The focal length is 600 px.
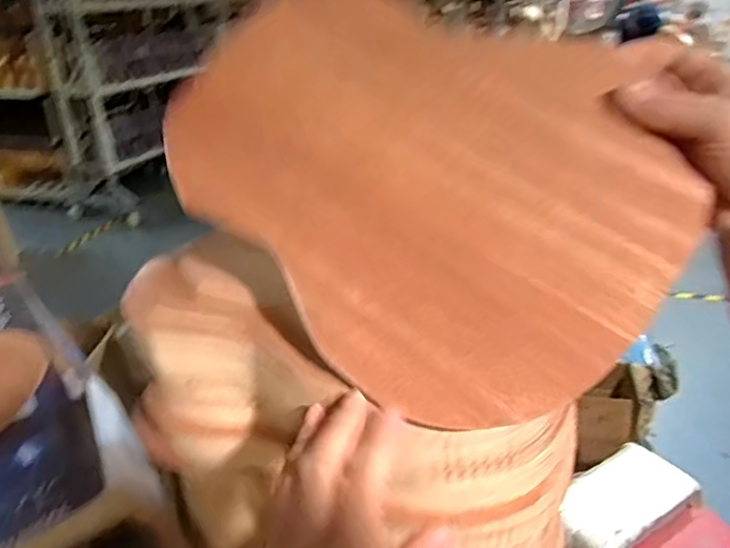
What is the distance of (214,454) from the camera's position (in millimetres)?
449

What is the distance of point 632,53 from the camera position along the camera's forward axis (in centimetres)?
38.7

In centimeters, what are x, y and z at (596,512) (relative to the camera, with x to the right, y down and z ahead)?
(47.2, 48.7, 122.9)

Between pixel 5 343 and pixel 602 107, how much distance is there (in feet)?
2.016

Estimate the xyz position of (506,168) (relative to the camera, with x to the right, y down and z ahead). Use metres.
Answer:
(0.082, -0.061, 0.357)

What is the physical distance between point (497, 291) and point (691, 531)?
1178mm

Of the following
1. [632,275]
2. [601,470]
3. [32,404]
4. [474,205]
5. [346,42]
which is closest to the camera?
[632,275]

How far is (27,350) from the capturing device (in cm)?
63.8

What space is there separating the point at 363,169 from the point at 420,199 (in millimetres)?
41

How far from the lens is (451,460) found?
1.099 ft

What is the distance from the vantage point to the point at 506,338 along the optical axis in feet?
1.072

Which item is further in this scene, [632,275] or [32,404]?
[32,404]

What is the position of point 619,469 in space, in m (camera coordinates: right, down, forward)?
(0.548, 0.423, 1.307)

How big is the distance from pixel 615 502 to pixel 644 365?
889mm

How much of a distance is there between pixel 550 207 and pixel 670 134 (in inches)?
2.95

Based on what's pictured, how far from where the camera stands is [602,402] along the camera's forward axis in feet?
5.910

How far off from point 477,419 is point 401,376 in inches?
1.80

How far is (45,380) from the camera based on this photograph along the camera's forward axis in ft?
1.987

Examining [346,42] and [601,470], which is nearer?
[346,42]

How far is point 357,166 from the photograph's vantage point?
1.228 feet

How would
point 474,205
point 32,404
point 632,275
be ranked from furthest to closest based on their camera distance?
point 32,404
point 474,205
point 632,275

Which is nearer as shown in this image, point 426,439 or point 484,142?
point 426,439

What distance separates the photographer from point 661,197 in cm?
33.8
